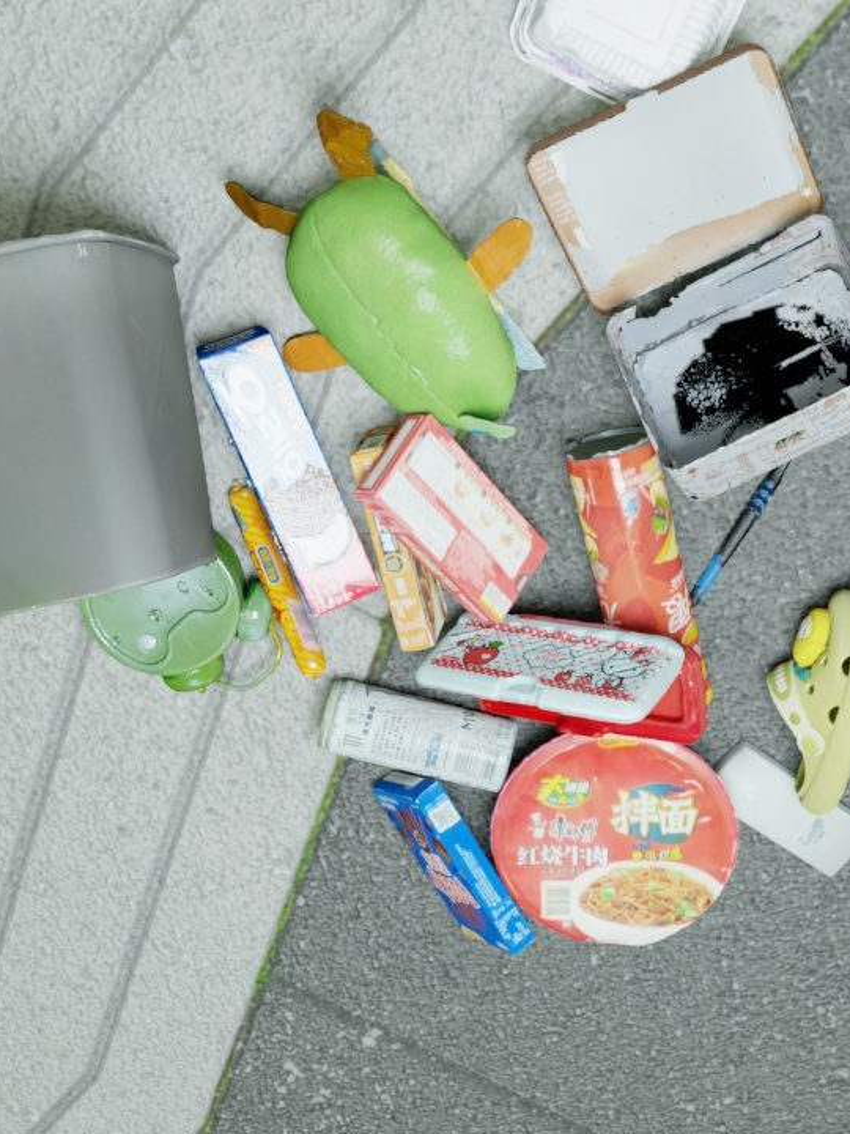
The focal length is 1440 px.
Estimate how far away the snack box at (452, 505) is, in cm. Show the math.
Edge pixels: (383, 449), (521, 590)
Physical size parallel to the image plane ≈ 14.2 cm
Size in pixels = √((521 - 383)² + (590 - 449)²) = 197 px
Distance = focal length · physical size / size in pixels = 1440 · 14.2 / 197 = 103.8 cm
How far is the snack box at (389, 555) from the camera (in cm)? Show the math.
Edge pixels: (366, 433), (430, 648)
Physical size parallel to the image plane ≈ 16.5 cm
Size in pixels = √((430 - 366)² + (648 - 433)²) = 224 px
Distance = focal length · physical size / size in pixels = 1440 · 16.5 / 224 = 106.1 cm
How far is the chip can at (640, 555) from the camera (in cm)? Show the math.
Edge pixels: (636, 426), (683, 646)
Physical size parallel to the image plane ≈ 16.8 cm
Size in pixels = √((683 - 636)² + (646 - 426)²) = 225 px
Distance = focal length · physical size / size in pixels = 1440 · 16.8 / 225 = 107.5 cm
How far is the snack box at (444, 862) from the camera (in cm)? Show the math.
Edge pixels: (396, 772), (511, 954)
Physical size parallel to the image plane ≈ 17.1 cm
Size in pixels = √((511 - 396)² + (954 - 772)²) = 215 px
Distance = focal length · physical size / size in pixels = 1440 · 17.1 / 215 = 114.5 cm
